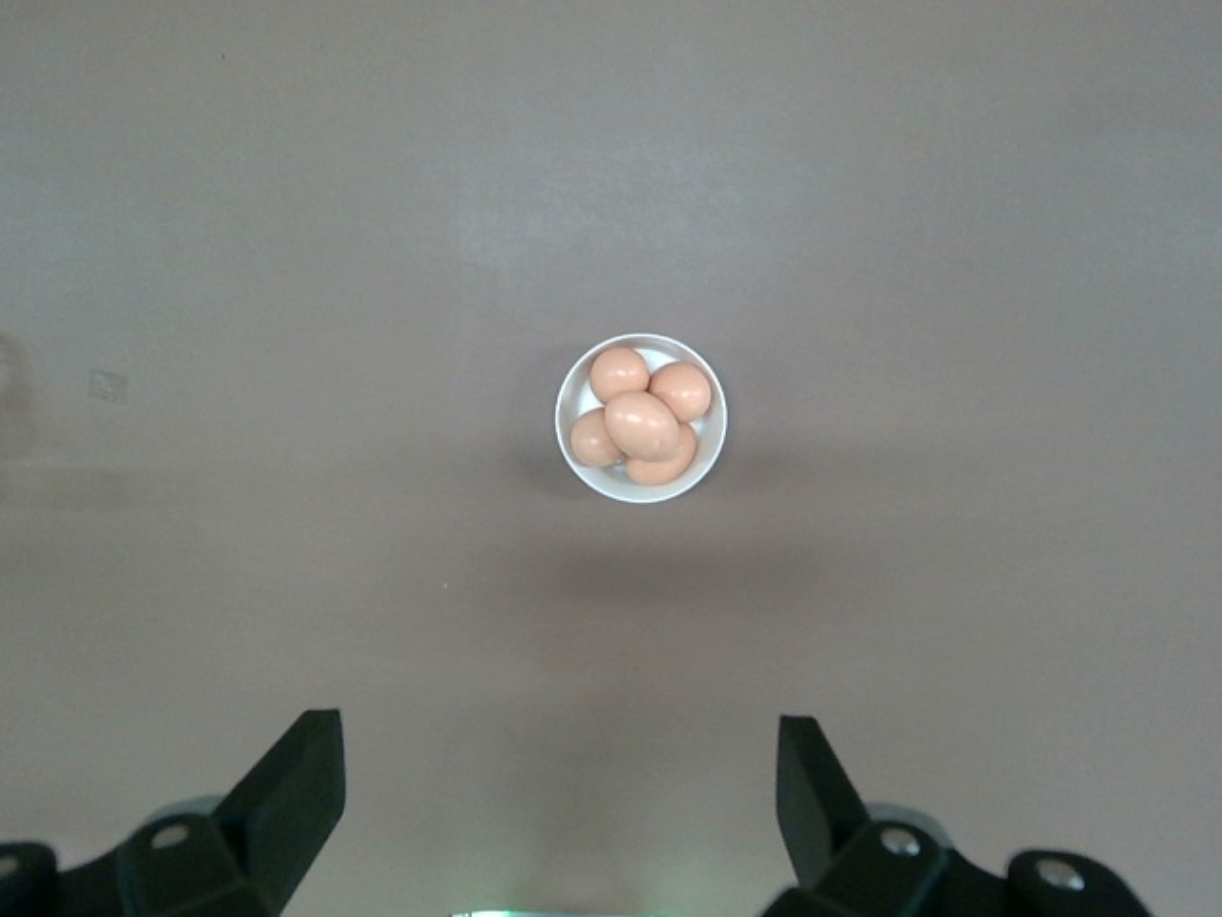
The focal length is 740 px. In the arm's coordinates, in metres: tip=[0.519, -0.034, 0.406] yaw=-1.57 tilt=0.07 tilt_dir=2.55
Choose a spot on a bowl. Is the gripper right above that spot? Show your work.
Bowl: at (581, 467)
Where the gripper would land: (616, 455)
Gap right in the image ≈ -0.025 m
Gap up in the image ≈ -0.010 m
Image right, in the arm's axes = (cos(yaw), sin(yaw)) = (cos(-1.57), sin(-1.57)) = (0.001, -1.000)
Image up, in the arm's axes = (-sin(yaw), cos(yaw)) = (1.000, 0.001)
Move = gap right × image right + gap up × image up = -0.025 × (0.001, -1.000) + (-0.010) × (1.000, 0.001) = (-0.010, 0.025) m
Goal = tip + move = (0.519, -0.034) + (-0.010, 0.025) = (0.509, -0.009) m
Distance to move = √((-0.010)² + 0.025²) = 0.027 m
Lined up (within 0.02 m)? 0.027 ≥ 0.02, so no
